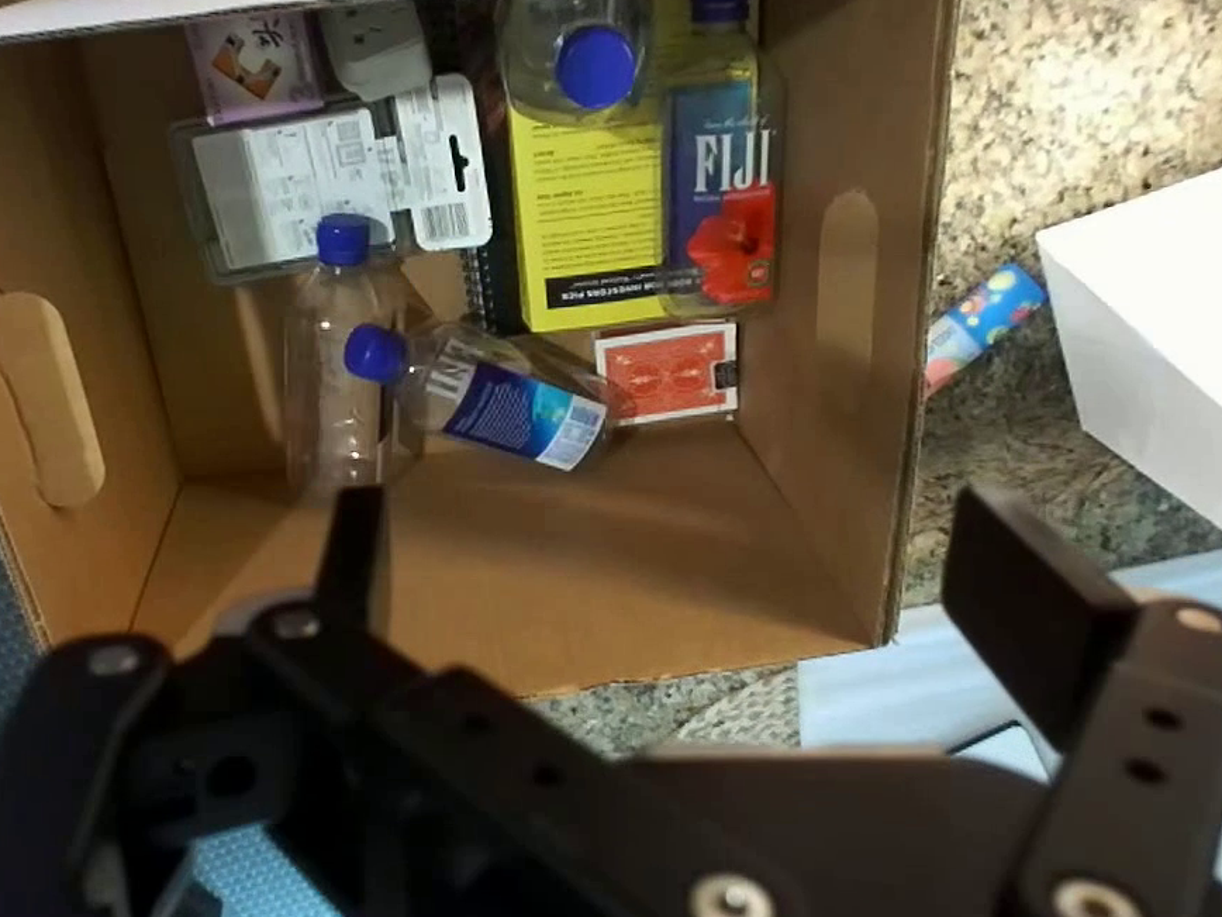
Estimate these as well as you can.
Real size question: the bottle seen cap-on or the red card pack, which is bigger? The red card pack.
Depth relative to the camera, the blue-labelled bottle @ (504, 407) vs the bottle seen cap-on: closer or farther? Farther.
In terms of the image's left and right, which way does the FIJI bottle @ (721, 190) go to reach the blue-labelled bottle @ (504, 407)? Left.
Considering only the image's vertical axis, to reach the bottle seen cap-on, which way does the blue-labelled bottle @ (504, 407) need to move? Up.
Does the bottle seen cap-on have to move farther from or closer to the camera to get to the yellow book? Farther.
